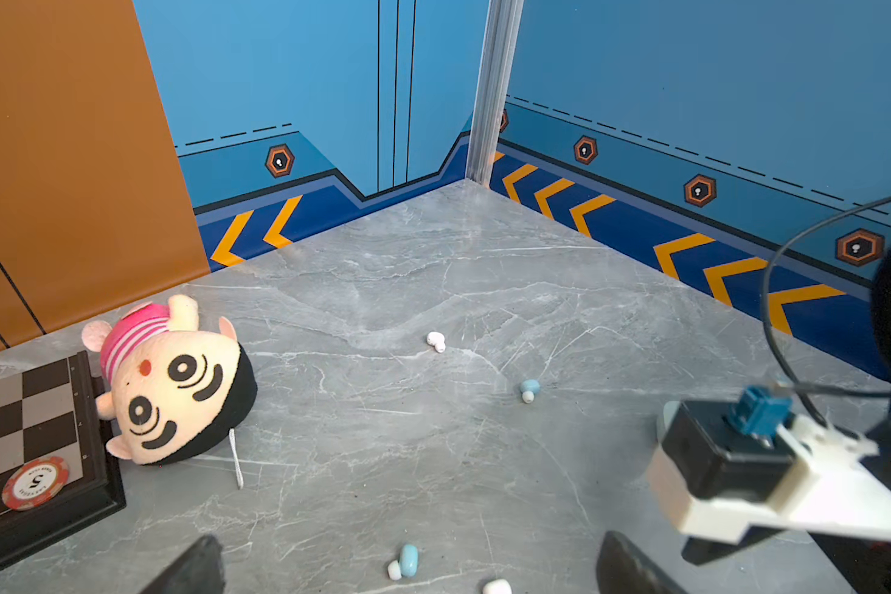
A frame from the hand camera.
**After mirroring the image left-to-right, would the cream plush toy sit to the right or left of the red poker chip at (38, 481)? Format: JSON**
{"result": "left"}

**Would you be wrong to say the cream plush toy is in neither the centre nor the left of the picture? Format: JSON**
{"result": "yes"}

